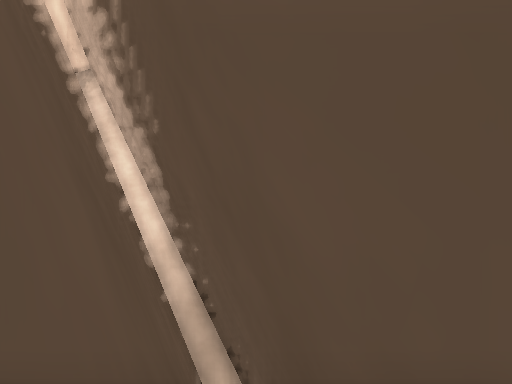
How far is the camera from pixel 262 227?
30.8cm

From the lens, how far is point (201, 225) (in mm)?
631

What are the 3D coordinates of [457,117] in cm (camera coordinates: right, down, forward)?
(4.8, -1.8, 10.1)

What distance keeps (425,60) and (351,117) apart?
4.2 cm

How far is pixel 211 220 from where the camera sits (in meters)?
0.521

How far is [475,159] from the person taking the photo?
10.1cm

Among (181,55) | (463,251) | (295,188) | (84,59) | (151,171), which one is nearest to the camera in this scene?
(463,251)

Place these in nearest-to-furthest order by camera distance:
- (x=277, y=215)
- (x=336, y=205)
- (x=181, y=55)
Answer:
(x=336, y=205) → (x=277, y=215) → (x=181, y=55)

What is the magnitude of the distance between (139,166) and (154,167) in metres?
0.778

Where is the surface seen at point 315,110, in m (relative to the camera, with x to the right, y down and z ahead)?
(0.023, -0.032, 0.164)

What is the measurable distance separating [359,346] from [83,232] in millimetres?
149

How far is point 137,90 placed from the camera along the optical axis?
0.713 metres

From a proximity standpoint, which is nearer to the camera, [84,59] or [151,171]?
[151,171]

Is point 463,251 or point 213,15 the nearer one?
point 463,251

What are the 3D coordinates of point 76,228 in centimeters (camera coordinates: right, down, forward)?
(-6.9, 1.4, 16.2)

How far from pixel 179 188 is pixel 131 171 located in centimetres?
127.5

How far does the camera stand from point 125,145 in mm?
2050

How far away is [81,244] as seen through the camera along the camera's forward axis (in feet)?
0.518

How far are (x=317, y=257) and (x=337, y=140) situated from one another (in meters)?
0.088

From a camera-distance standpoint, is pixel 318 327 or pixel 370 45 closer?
pixel 370 45

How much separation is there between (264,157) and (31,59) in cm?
16.2

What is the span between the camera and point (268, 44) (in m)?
0.180

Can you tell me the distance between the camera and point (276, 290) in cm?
34.6
